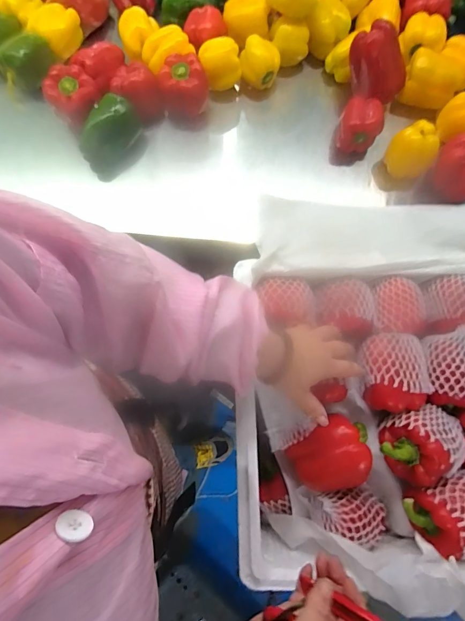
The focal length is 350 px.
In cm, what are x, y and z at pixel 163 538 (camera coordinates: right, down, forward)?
(-20.5, 67.9, 104.3)

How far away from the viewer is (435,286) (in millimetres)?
528

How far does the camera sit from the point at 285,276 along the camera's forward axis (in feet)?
1.74

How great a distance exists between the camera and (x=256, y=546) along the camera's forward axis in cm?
45.1

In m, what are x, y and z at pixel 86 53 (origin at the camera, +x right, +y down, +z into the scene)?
(-0.268, -0.470, 0.642)

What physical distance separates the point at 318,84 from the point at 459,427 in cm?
68.9

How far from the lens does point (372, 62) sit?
624 millimetres

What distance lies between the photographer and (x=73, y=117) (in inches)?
26.07

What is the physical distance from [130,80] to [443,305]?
0.65m

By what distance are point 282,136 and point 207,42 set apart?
0.22m

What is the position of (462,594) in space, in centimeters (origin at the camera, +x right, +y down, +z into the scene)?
(26.1, 32.3, 39.8)

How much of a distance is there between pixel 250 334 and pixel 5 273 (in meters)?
0.22

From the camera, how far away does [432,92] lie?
0.66m

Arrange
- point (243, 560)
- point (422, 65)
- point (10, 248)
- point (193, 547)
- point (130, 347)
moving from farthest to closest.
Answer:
point (193, 547)
point (422, 65)
point (243, 560)
point (130, 347)
point (10, 248)

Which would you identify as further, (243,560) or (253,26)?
(253,26)

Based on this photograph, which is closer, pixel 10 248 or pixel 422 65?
pixel 10 248

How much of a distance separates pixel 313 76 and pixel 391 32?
0.540 ft

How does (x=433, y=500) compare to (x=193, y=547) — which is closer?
(x=433, y=500)

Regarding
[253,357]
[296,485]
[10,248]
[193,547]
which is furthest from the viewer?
[193,547]

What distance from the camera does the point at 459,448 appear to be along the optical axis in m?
0.46

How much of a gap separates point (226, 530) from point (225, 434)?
28.6 centimetres

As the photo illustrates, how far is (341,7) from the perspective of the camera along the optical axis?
0.68m

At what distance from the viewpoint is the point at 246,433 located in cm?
47.3
